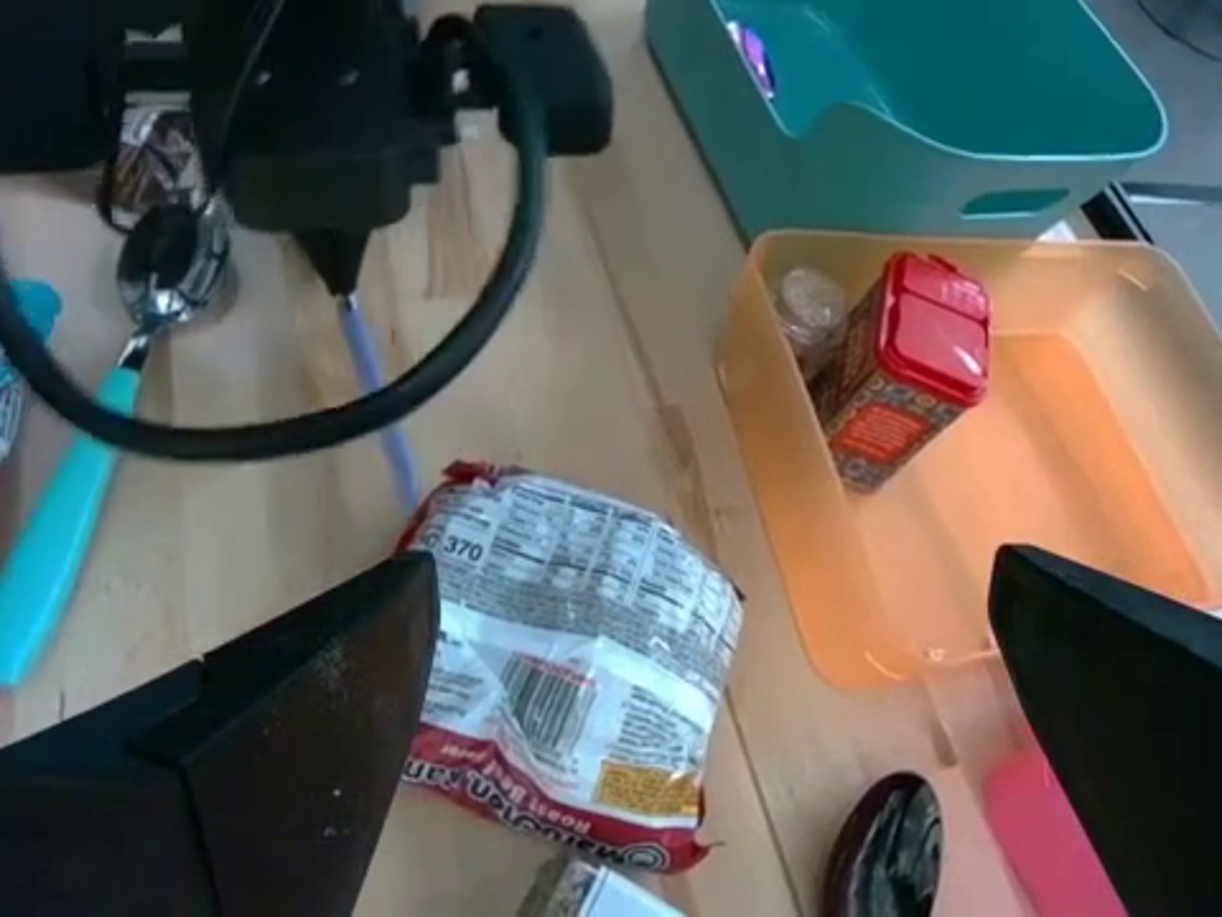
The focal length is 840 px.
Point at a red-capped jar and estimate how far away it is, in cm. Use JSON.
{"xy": [902, 380], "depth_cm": 31.3}
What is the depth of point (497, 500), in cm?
28.2
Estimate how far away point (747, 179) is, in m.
0.414
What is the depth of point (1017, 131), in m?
0.460
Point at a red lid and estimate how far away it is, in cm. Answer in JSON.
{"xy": [935, 304], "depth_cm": 32.9}
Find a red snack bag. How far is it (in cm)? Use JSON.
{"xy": [591, 612], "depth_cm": 26.5}
